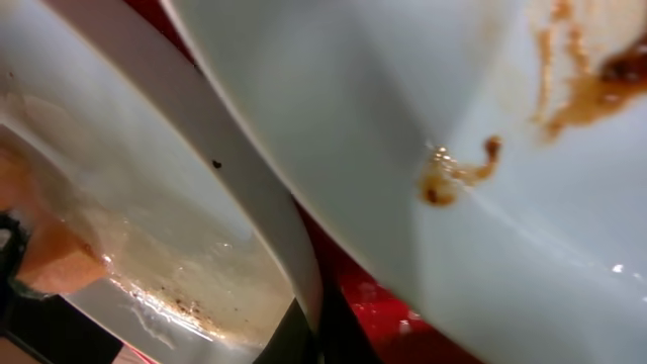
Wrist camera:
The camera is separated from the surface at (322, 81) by 5.2cm.
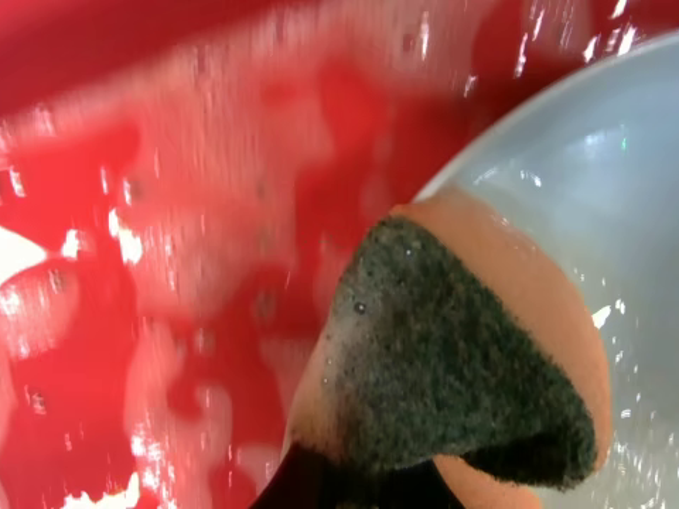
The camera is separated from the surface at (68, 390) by 9.3cm.
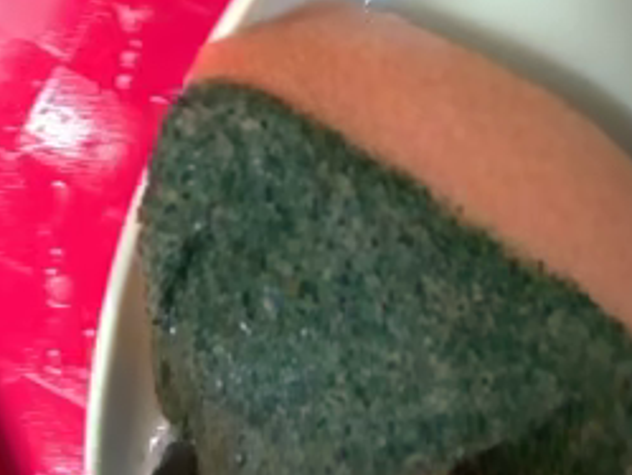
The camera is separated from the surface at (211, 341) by 7.5cm.
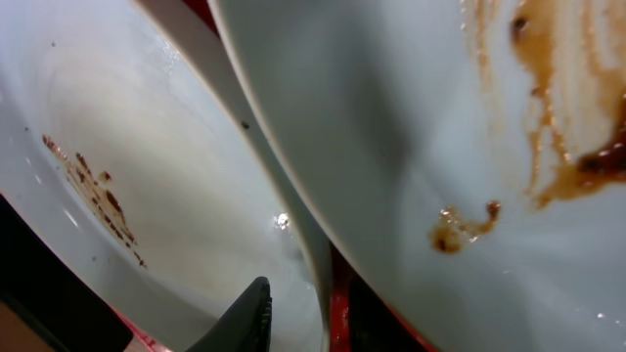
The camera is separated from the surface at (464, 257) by 6.7cm.
